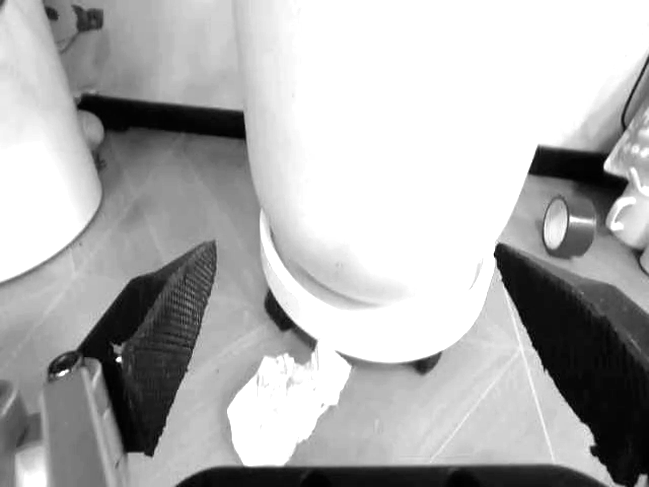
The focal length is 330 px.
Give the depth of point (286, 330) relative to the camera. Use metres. 0.549m.
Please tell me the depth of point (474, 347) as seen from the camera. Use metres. 0.539m.
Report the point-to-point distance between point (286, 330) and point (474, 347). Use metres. 0.312m.
